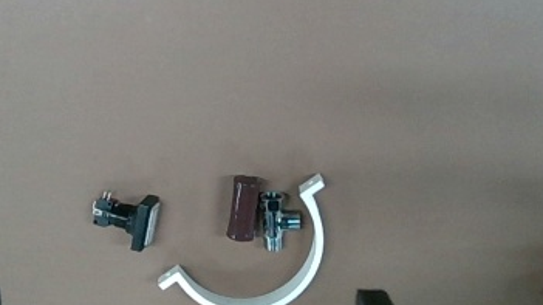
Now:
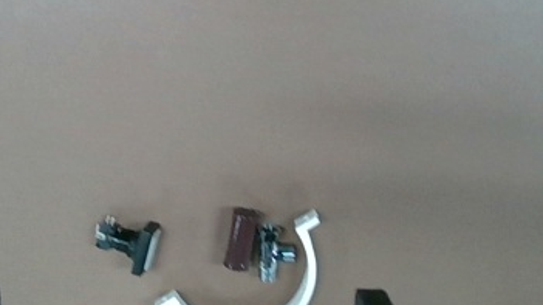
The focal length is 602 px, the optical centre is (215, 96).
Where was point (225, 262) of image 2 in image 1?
[228, 233]
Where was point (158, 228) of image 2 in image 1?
[157, 201]
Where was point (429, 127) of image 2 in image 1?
[435, 81]
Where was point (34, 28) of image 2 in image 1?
out of view
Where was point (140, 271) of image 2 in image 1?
[140, 247]
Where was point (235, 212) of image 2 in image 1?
[236, 181]
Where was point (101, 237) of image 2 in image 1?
[98, 213]
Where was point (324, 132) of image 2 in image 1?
[324, 91]
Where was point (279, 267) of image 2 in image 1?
[285, 235]
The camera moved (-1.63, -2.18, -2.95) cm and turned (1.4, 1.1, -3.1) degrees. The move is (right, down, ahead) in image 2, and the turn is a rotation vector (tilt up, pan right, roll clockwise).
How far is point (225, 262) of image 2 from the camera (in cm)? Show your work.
Match in image 1: (228, 233)
Lens distortion: small
Corrected for the turn = (228, 233) rotated by (-1.4, -1.1, 3.1) degrees = (209, 249)
Shift in x = 209 - 225 = -16 px
Pixels from centre = 209 - 215 = -6 px
Depth = (focal length * move right - pixels from centre * move ahead) / shift = (602 * (-1.63) - (-6) * (-2.95)) / (-16) = (-981.26 - 17.7) / (-16) = -998.96 / (-16) = 62.4 cm
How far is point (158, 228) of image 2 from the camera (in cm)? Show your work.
Match in image 1: (157, 201)
Lens distortion: small
Corrected for the turn = (157, 201) rotated by (-1.4, -1.1, 3.1) degrees = (139, 213)
Shift in x = 139 - 158 = -19 px
Pixels from centre = 139 - 215 = -76 px
Depth = (focal length * move right - pixels from centre * move ahead) / shift = (602 * (-1.63) - (-76) * (-2.95)) / (-19) = (-981.26 - 224.2) / (-19) = -1205.46 / (-19) = 63.4 cm
